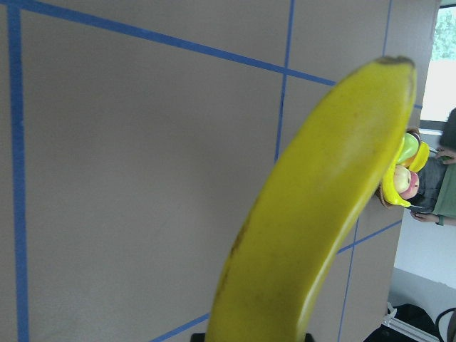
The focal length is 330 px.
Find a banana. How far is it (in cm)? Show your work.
Position in the image: (317, 190)
Edges: (266, 180), (354, 223)
Apparent span = sqrt((354 - 266)^2 + (223 - 180)^2) = 98 px
Physical span: about 3.4 cm
Distance from the camera = focal length * physical span / apparent span = 330 * 3.4 / 98 = 11.4 cm
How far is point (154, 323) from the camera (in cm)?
45.3
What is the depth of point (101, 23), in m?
0.33
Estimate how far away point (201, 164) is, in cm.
46.2
